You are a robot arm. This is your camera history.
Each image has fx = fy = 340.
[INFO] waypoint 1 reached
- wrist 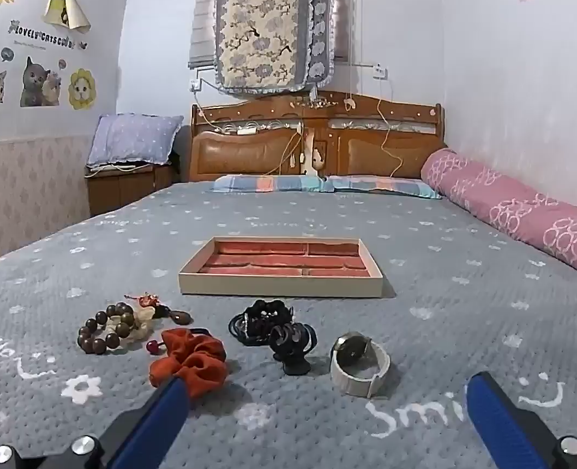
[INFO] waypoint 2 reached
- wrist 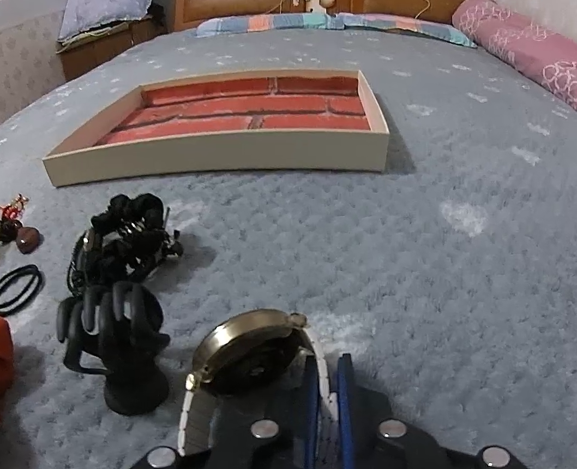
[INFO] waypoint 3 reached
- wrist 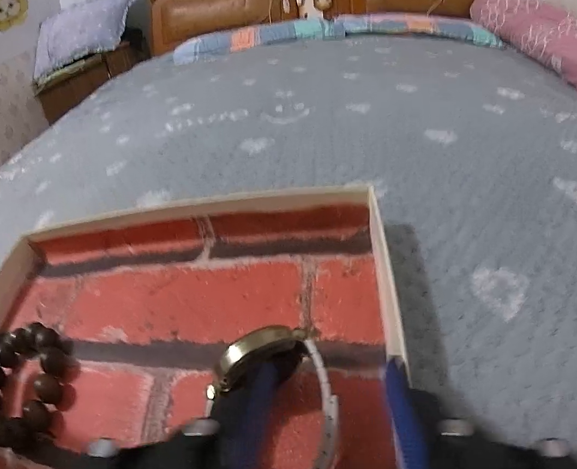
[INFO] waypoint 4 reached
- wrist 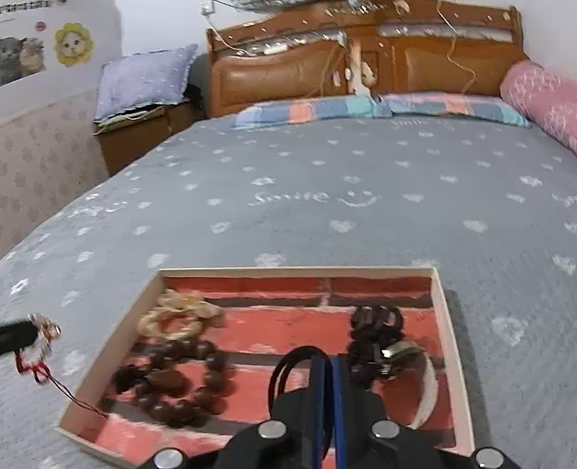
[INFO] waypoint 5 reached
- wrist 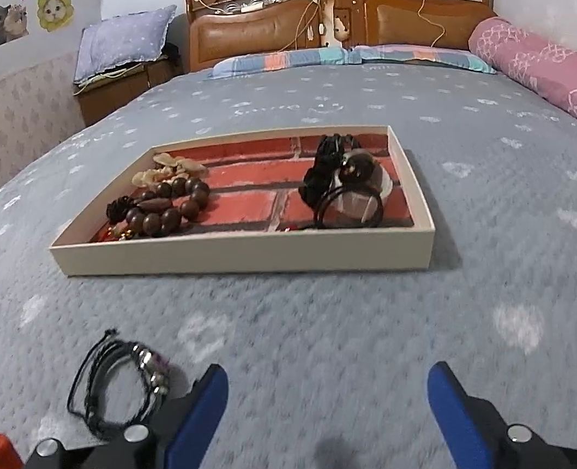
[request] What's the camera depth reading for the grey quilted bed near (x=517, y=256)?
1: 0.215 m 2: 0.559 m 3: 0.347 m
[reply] 1: 0.215 m
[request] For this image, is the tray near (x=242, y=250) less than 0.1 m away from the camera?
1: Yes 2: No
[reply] 2: No
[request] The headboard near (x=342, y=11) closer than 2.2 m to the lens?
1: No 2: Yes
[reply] 2: Yes
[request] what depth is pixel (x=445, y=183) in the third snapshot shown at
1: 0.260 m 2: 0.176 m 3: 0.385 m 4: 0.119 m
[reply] 1: 0.260 m
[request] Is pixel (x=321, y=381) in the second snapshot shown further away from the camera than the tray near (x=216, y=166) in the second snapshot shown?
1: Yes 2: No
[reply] 2: No
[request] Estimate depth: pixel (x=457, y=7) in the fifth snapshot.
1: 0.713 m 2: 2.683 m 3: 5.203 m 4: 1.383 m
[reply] 4: 1.383 m
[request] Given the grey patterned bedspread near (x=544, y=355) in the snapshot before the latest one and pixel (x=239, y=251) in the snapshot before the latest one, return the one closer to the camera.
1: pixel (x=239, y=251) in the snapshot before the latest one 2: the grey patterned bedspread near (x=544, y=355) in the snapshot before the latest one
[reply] 2: the grey patterned bedspread near (x=544, y=355) in the snapshot before the latest one
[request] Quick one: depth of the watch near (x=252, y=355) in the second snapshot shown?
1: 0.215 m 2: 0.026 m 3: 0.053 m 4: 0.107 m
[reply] 4: 0.107 m
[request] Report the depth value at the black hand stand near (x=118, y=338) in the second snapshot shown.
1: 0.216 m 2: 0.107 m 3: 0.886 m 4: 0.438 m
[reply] 2: 0.107 m
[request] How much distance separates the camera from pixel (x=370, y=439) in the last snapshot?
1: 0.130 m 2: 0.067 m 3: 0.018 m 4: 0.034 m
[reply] 1: 0.130 m
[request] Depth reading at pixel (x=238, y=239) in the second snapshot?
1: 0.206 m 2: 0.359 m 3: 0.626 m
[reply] 1: 0.206 m
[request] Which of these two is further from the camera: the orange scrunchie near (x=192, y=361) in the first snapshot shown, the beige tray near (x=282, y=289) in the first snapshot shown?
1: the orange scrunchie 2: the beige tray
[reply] 2: the beige tray
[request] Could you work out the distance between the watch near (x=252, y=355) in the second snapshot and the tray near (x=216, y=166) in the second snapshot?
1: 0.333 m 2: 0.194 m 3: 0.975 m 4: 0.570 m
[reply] 2: 0.194 m
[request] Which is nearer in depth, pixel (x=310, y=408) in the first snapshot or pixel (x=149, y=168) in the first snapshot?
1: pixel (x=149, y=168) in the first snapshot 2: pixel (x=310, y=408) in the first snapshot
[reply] 2: pixel (x=310, y=408) in the first snapshot
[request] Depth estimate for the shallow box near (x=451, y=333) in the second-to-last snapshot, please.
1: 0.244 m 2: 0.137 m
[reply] 1: 0.244 m
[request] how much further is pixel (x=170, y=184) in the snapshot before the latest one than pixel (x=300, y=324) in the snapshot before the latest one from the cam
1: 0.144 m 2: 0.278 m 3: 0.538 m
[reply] 3: 0.538 m
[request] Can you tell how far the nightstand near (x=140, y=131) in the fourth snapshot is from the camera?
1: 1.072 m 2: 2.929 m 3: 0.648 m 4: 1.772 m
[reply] 4: 1.772 m
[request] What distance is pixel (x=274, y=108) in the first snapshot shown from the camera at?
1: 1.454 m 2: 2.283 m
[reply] 2: 2.283 m
